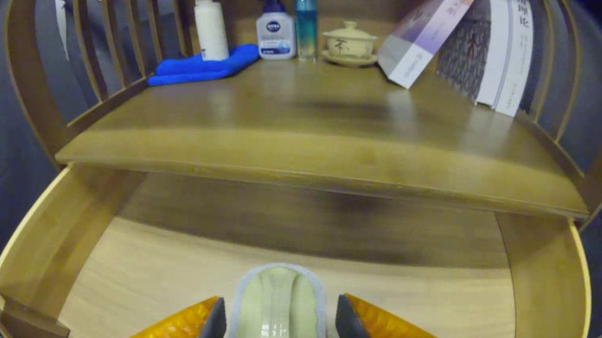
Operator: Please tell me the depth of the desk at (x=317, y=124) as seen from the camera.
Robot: The depth is 20.1 centimetres.
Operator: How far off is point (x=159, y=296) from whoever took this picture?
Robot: Depth: 18.5 centimetres.
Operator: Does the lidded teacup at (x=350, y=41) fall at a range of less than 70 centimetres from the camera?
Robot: yep
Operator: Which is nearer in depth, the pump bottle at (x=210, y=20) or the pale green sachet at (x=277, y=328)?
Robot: The nearer one is the pale green sachet.
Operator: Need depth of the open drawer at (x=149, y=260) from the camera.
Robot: The open drawer at (x=149, y=260) sits about 21.9 centimetres away.
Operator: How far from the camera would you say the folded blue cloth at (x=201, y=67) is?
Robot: About 31.6 centimetres.
